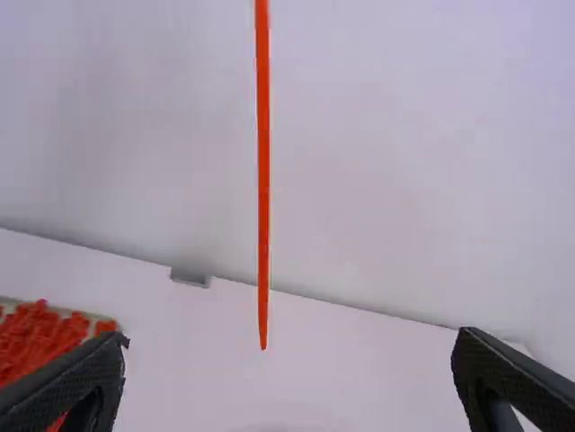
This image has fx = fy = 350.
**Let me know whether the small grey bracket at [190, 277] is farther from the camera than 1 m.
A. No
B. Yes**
A.

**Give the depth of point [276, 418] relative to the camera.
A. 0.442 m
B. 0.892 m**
A.

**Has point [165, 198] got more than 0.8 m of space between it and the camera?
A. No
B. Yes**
A.

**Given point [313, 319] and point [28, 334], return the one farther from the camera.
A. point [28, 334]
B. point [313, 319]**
B.

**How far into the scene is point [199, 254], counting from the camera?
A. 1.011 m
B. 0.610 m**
B.

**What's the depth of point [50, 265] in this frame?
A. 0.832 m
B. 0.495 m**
B.

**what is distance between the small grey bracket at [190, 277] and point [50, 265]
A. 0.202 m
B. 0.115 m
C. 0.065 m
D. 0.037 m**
A.

